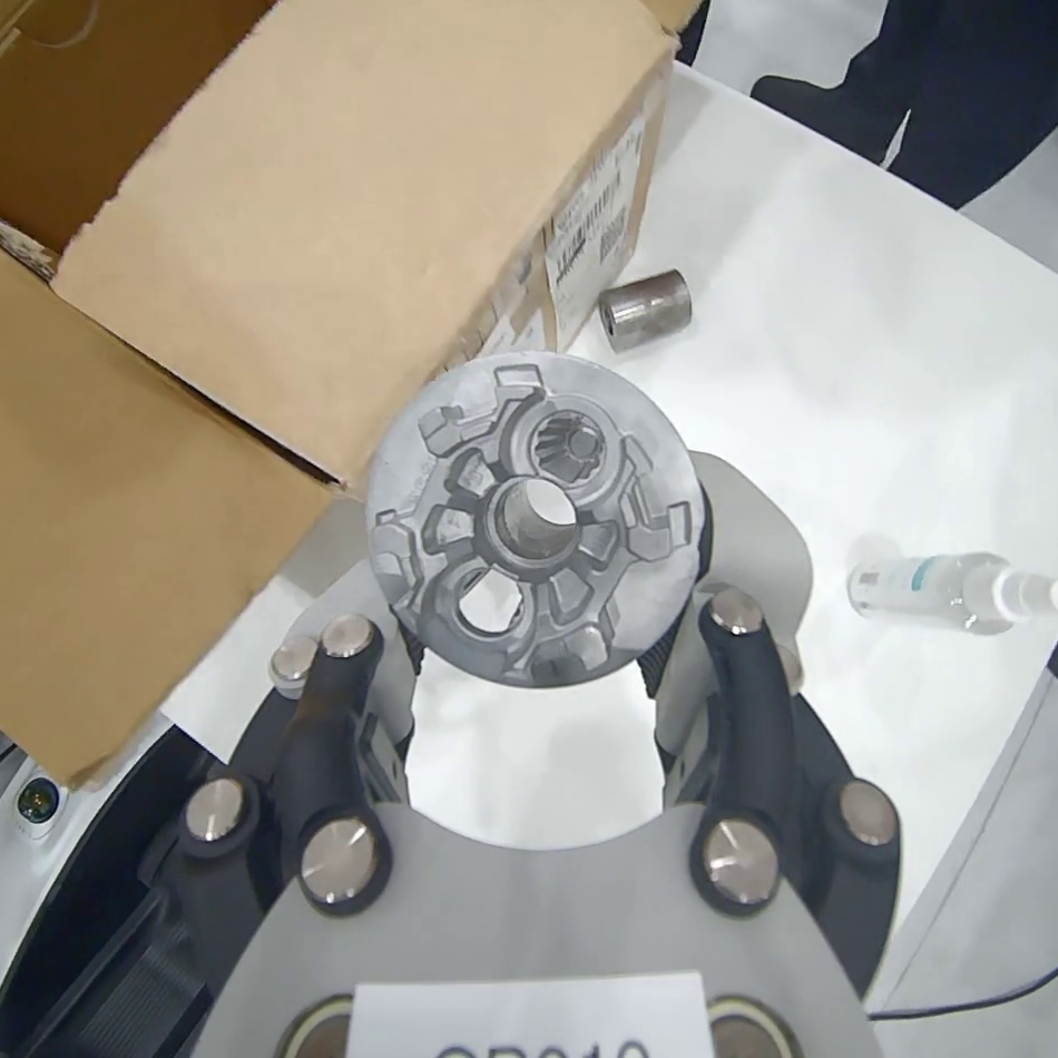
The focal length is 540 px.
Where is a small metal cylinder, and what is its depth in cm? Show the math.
Position in the image: (643, 314)
Edges: (602, 325), (691, 295)
Size in the image = √((691 - 602)² + (325 - 295)²) = 94 px
Real size ≈ 5.9 cm
Distance from the camera = focal length · real size / size in the image = 540 · 5.9 / 94 = 33.9 cm
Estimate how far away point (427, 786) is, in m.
0.325
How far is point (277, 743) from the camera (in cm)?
7.6
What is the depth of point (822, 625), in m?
0.331
